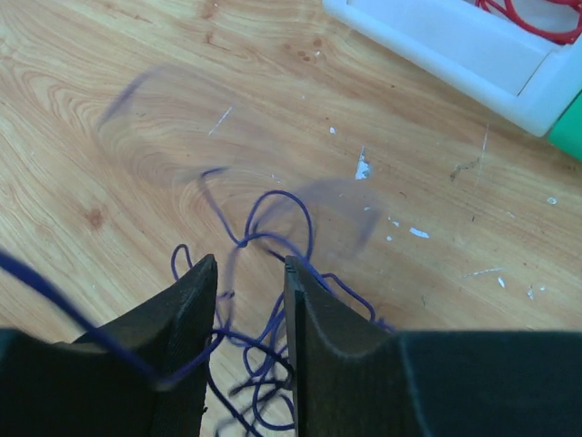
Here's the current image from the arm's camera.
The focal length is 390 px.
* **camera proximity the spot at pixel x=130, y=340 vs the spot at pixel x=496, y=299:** The spot at pixel x=130, y=340.
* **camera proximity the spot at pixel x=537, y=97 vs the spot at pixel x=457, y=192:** The spot at pixel x=537, y=97.
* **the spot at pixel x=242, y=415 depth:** 0.186 m.
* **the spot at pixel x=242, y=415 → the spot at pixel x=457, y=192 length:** 0.145 m.
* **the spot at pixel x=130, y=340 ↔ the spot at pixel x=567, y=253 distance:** 0.169 m.
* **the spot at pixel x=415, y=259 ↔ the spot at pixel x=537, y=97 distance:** 0.079 m.
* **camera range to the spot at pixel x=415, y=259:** 0.180 m.
